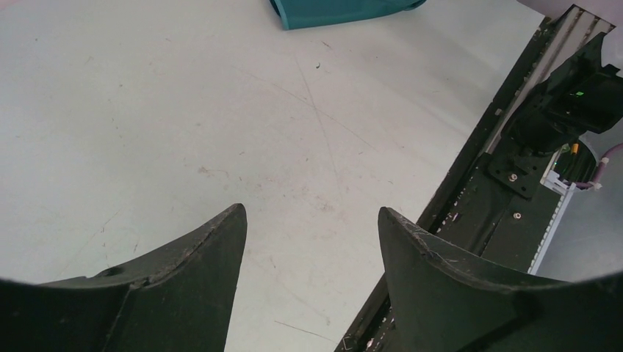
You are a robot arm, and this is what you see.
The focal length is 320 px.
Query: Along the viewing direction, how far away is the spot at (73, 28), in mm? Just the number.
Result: 492
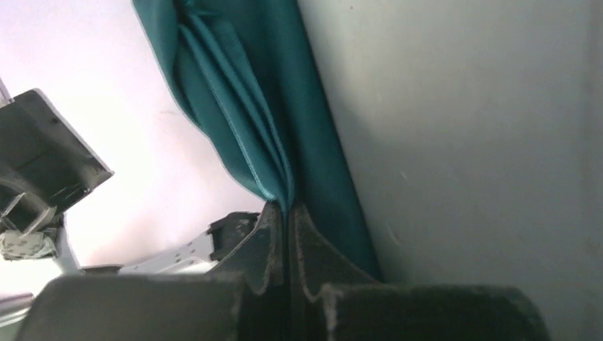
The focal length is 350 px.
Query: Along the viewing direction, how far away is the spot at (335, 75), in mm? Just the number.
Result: 127
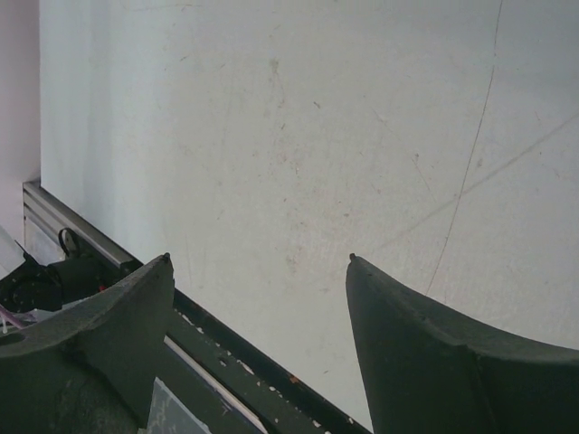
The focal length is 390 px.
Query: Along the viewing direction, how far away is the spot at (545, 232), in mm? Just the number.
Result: 233
